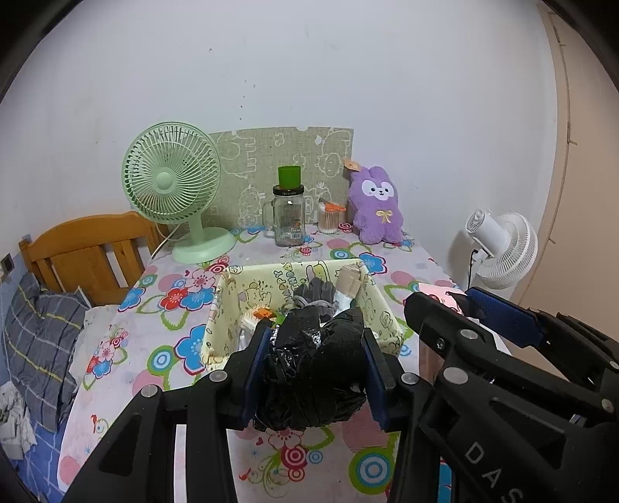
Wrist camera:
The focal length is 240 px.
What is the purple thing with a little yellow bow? a plush toy
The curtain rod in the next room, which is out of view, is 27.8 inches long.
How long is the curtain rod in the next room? 27.8 inches
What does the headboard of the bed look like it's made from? wood
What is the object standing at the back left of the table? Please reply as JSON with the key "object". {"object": "green electric fan"}
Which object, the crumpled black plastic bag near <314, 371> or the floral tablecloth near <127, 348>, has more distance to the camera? The floral tablecloth
